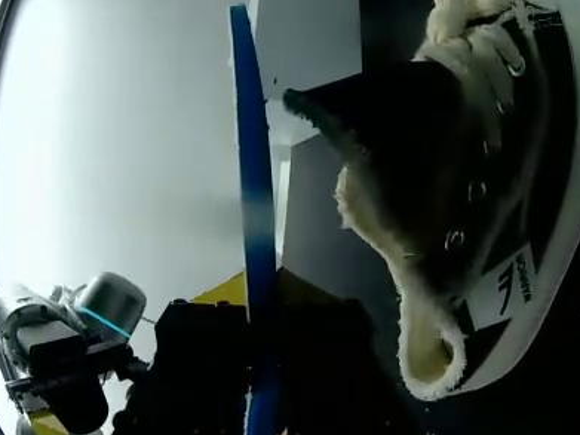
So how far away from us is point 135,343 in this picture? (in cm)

165.3 cm.

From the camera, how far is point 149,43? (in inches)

52.5 in.

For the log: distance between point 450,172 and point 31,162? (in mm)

2003 mm.

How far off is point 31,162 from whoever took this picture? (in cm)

134.6 cm.

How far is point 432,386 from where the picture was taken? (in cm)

14.6 cm.

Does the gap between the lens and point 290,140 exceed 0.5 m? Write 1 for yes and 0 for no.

1

